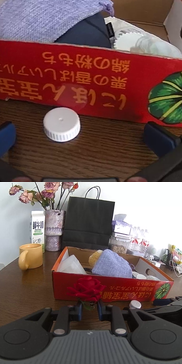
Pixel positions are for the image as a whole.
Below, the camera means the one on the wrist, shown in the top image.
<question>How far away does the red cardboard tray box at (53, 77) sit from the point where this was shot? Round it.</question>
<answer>14 cm</answer>
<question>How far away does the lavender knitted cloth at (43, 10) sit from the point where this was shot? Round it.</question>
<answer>18 cm</answer>
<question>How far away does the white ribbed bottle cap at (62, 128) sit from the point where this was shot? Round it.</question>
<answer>15 cm</answer>
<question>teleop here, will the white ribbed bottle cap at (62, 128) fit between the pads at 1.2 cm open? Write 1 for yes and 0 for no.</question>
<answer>0</answer>
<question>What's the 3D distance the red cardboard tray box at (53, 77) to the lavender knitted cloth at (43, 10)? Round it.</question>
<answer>7 cm</answer>
